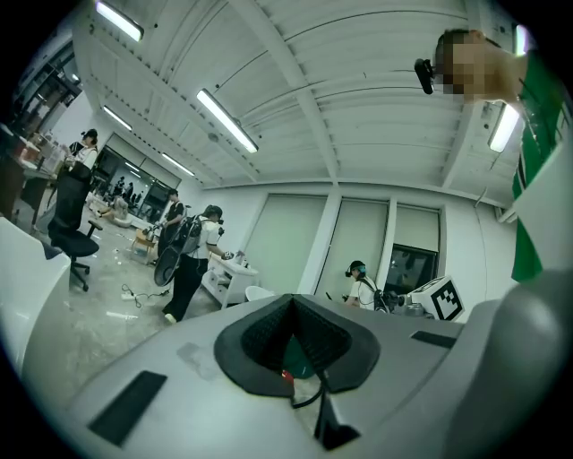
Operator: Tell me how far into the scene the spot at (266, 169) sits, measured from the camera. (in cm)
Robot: 287.7 cm
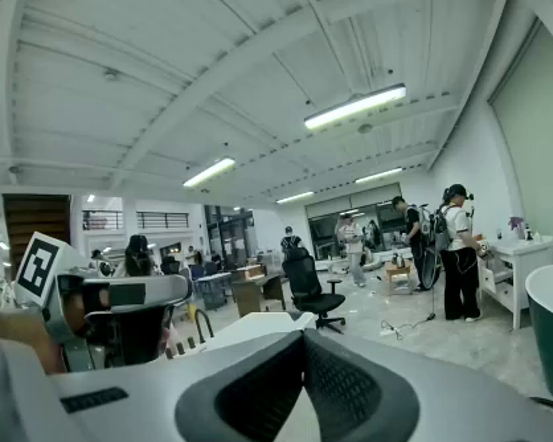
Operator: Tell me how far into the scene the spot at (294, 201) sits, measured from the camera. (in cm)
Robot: 527.7 cm
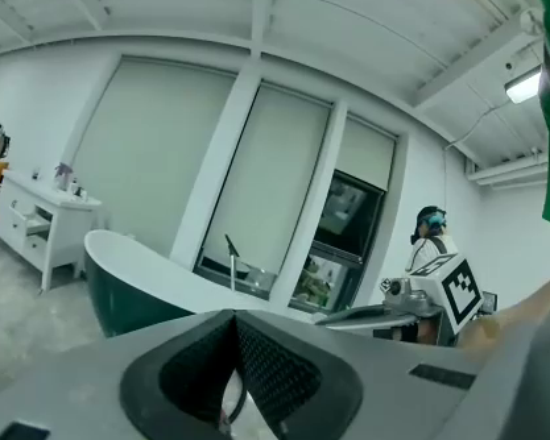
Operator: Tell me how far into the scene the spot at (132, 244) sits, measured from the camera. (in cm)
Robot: 131.4 cm
